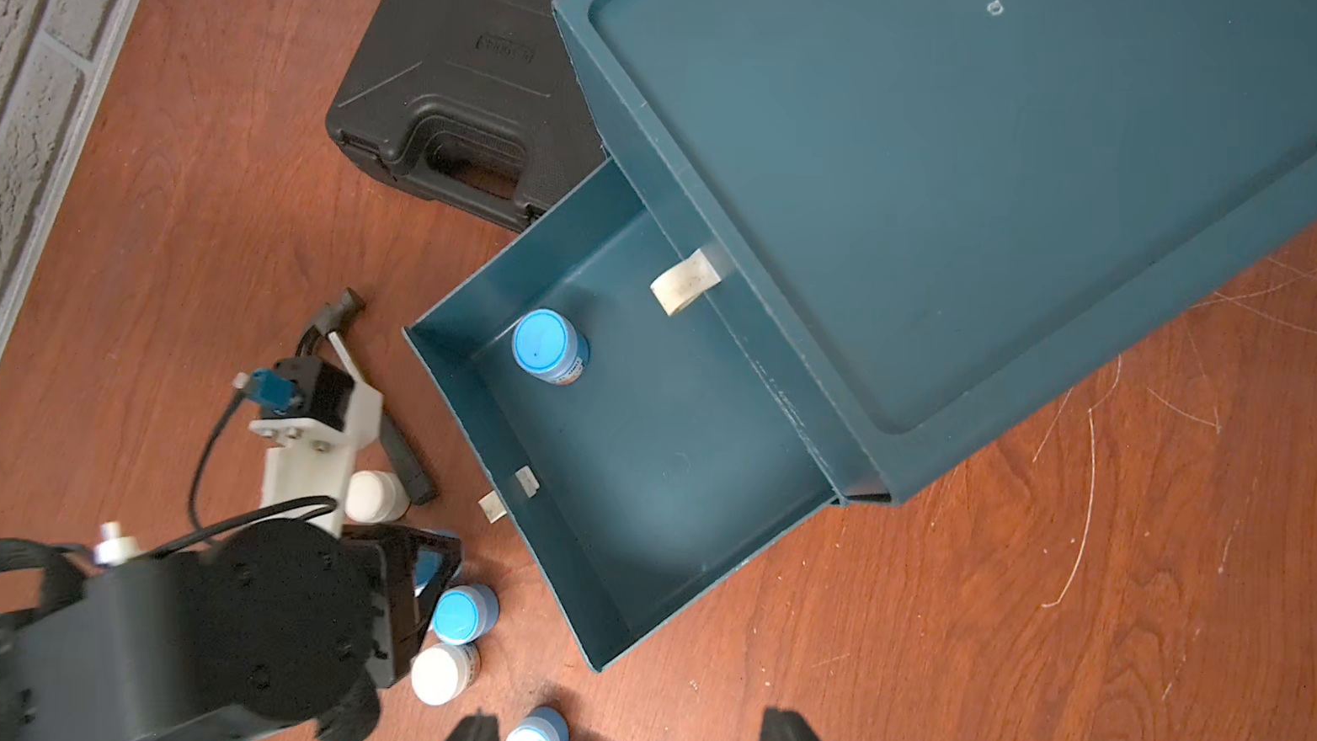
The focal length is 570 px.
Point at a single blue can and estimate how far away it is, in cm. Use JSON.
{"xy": [548, 347], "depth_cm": 31.4}
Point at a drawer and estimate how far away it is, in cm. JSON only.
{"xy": [684, 473], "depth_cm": 33.0}
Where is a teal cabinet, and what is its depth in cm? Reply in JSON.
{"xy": [990, 149], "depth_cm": 16.0}
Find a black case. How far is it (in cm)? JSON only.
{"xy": [464, 87], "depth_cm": 37.4}
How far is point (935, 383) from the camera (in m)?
0.153
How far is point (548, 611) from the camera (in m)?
0.387
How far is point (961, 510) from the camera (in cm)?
35.1
